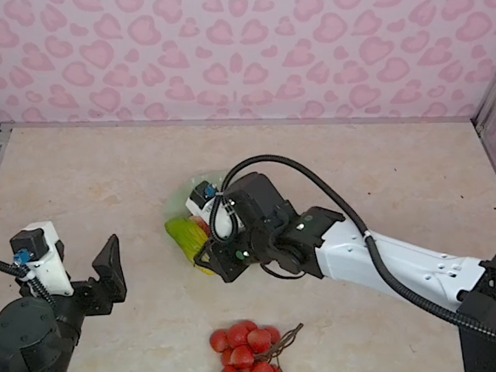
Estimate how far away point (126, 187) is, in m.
1.121
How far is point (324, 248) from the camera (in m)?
0.606
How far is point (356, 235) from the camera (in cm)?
60.2
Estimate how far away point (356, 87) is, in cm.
119.7
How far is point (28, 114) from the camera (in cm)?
125.2
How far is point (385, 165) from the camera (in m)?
1.158
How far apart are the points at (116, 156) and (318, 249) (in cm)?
68.3
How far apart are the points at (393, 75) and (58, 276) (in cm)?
89.2
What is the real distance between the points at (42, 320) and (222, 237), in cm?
31.1
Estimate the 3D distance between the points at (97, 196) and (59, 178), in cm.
10.7
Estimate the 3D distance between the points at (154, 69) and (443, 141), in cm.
69.6
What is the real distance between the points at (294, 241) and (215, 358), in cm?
34.4
